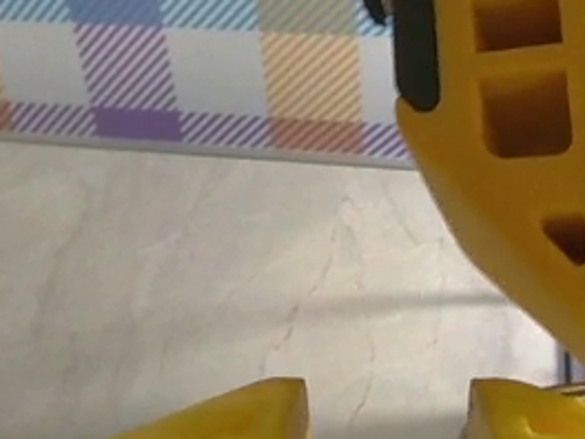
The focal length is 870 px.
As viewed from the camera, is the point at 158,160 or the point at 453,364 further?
the point at 158,160

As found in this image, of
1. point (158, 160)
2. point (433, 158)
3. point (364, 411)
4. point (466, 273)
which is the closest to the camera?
point (433, 158)

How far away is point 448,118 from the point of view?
0.099m

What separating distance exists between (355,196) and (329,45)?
14.6cm

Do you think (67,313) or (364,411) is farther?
(67,313)

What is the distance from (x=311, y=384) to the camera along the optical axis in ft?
1.802

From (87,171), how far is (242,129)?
0.507ft

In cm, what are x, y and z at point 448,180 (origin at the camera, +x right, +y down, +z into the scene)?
(1.8, -0.4, 9.9)

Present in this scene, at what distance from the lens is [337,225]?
0.660 meters

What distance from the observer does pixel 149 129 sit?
852 mm

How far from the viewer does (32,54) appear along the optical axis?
828 millimetres

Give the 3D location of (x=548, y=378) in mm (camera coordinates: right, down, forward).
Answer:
(156, 96, 534)

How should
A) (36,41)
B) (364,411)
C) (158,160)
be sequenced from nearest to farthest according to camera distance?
(364,411) → (158,160) → (36,41)

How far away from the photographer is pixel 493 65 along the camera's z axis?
0.098 meters

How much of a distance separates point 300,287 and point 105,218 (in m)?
0.174

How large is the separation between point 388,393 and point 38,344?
23.1 centimetres

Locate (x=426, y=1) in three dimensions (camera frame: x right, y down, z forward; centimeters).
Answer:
(1.6, -2.7, 10.3)

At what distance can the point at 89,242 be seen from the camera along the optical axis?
2.206 feet

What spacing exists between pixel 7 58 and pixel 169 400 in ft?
1.424

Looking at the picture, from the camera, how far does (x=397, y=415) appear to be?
0.525 m

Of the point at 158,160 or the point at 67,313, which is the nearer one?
the point at 67,313

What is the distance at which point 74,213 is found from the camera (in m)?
0.700

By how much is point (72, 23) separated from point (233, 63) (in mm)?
153
